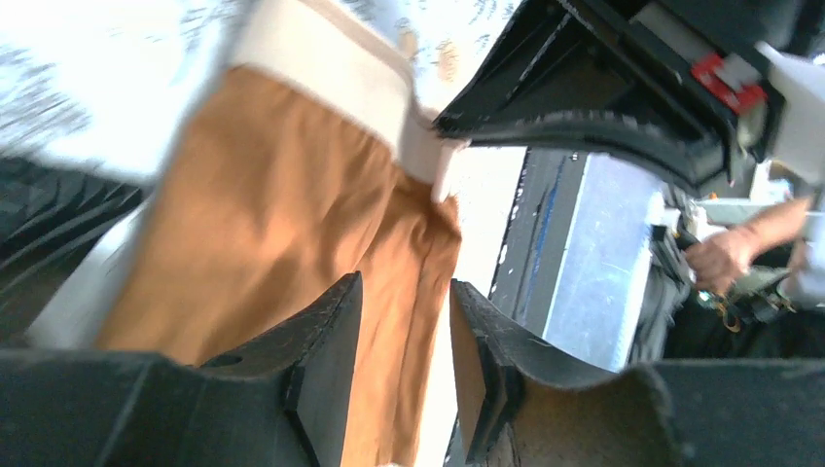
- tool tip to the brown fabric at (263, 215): 6.0cm.
